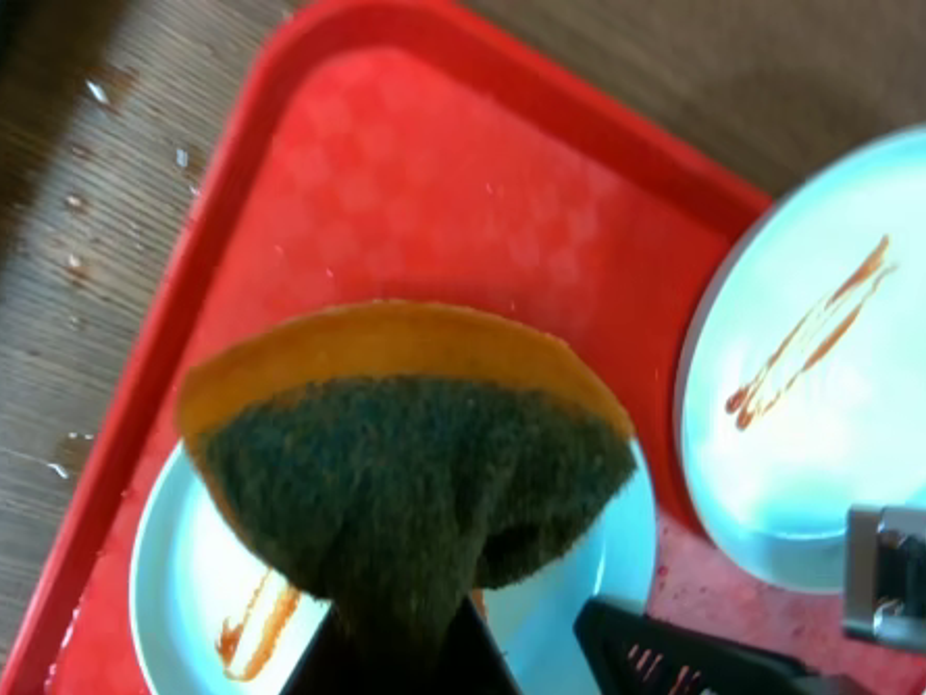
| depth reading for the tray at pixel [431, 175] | 9.0 in. |
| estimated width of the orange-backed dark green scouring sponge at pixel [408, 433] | 1.8 in. |
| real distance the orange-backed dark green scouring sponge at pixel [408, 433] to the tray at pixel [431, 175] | 6.7 in. |
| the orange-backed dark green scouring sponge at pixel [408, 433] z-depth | 3.0 in. |
